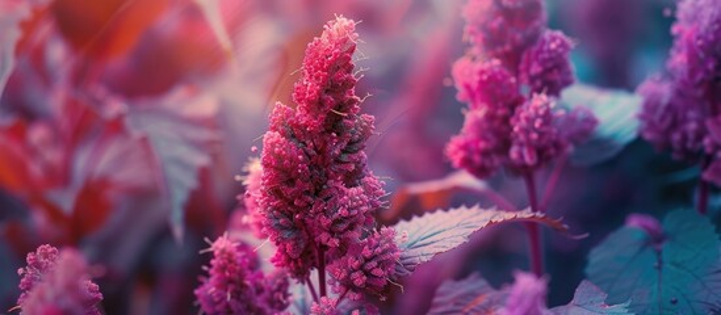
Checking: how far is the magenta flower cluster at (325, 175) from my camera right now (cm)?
32.6 cm
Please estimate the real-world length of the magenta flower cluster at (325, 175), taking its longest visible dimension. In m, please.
0.073 m
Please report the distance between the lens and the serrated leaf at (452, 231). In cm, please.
34.4 cm
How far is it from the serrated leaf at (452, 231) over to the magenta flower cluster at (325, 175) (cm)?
4.2 cm
